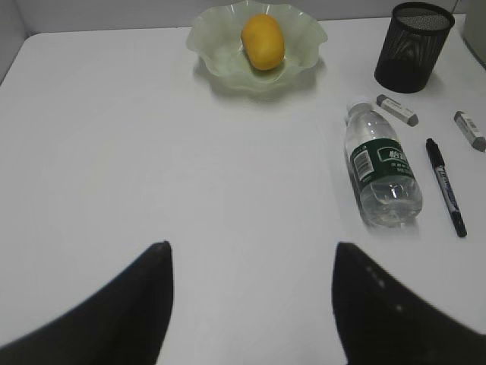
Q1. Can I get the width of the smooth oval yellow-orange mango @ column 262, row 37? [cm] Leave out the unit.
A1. 6.1

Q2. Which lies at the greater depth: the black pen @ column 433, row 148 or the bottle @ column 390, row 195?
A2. black pen

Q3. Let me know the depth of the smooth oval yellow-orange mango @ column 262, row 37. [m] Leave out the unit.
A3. 0.563

